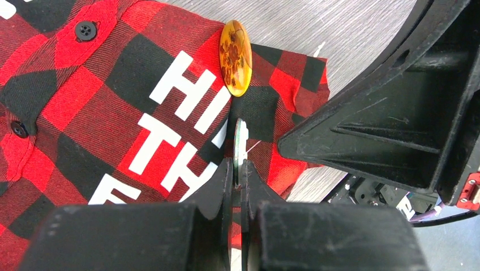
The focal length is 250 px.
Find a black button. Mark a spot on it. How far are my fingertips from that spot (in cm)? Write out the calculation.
Where the fingertips would meet: pixel (234, 166), depth ~ 14.9 cm
Black button: pixel (17, 127), depth ~ 18.9 cm
Forward = object depth - fingertip depth = 18.9 - 14.9 = 4.0 cm
Right of the fingertips ~ -17.1 cm
Down from the fingertips ~ -2.5 cm
Straight-line distance = sqrt(forward**2 + right**2 + down**2) = sqrt(4.0**2 + (-17.1)**2 + (-2.5)**2) = 17.7 cm
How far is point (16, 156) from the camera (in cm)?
19.2
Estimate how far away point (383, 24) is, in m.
0.332
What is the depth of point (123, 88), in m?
0.204
